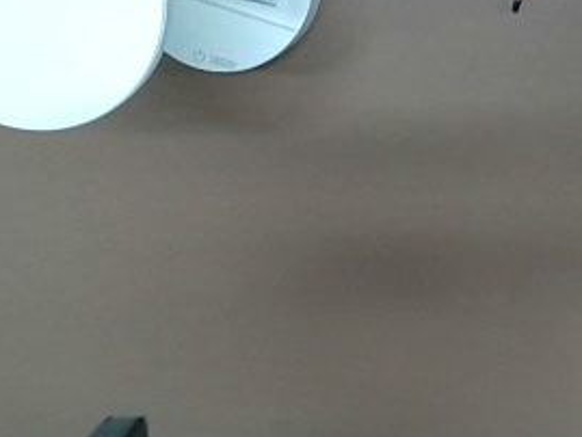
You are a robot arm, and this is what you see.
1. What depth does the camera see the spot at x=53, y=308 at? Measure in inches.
approximately 25.9 in
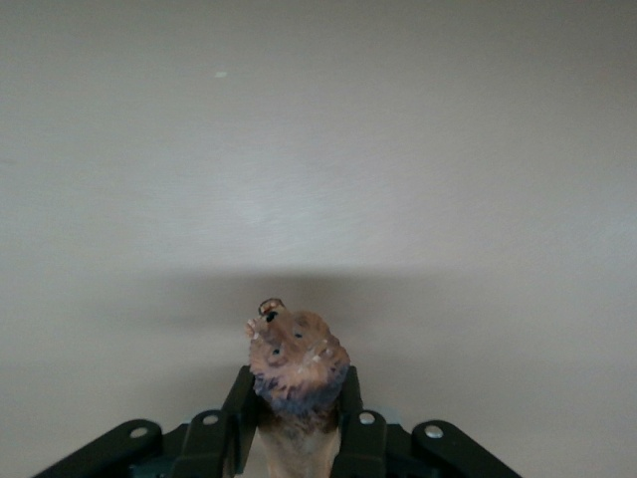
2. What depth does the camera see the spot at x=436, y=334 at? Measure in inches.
approximately 8.8 in
